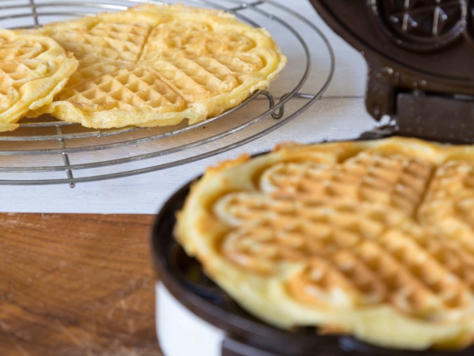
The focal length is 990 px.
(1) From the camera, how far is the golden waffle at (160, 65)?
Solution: About 60.0 cm.
